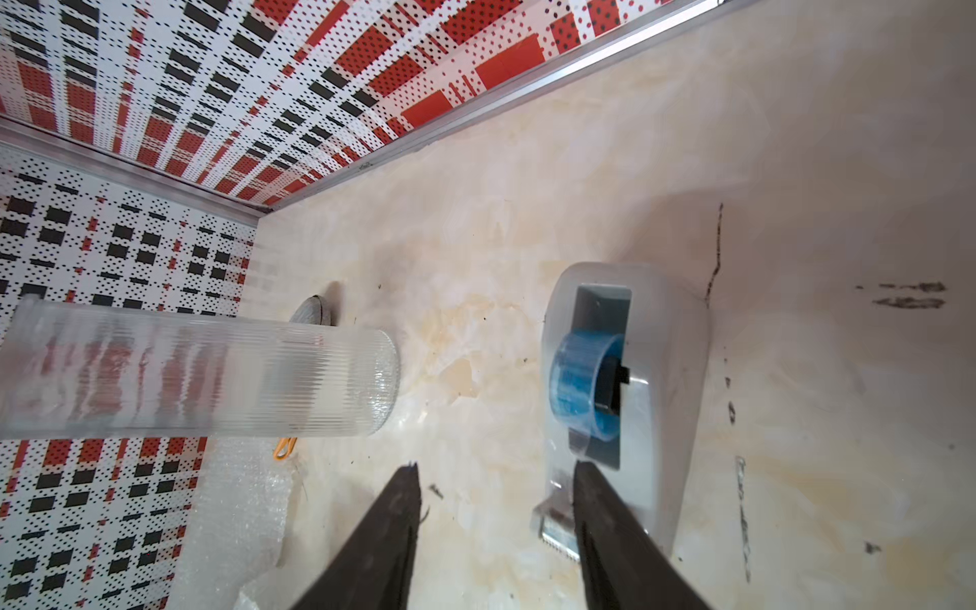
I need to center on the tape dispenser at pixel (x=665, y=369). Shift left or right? Looks like right.
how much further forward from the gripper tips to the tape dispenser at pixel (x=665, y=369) 3.8 centimetres in the pointing direction.
